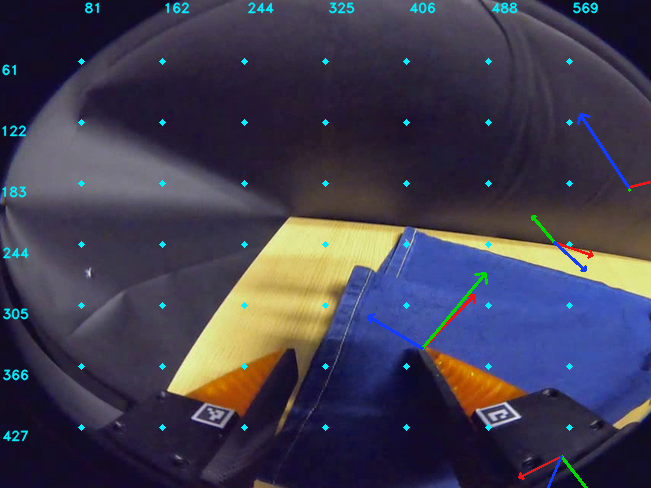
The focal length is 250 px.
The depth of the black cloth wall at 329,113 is 16 centimetres.
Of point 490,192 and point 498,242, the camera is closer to point 490,192.
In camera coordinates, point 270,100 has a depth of 16 centimetres.
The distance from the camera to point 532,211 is 19 centimetres.
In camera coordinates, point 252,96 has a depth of 15 centimetres.
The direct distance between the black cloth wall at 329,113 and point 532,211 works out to 23 centimetres.
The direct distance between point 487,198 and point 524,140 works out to 8 centimetres.
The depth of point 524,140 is 13 centimetres.
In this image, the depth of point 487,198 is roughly 20 centimetres.
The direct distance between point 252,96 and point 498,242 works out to 31 centimetres.
